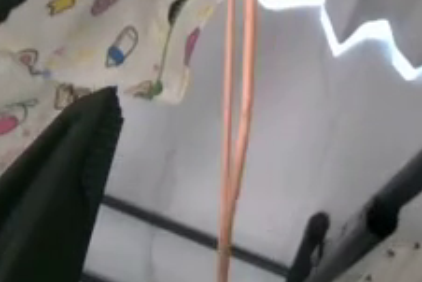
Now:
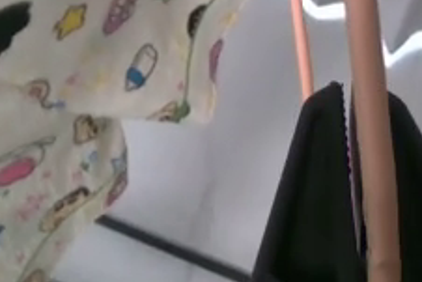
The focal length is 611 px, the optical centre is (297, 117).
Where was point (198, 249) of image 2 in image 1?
[160, 212]
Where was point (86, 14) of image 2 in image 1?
out of view
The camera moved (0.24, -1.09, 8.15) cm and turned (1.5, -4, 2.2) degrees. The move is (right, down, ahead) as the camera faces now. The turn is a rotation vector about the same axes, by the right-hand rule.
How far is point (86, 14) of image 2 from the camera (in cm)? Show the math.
Same point in image 1: out of view, so can't triangulate
Estimated depth ≈ 36.7 cm
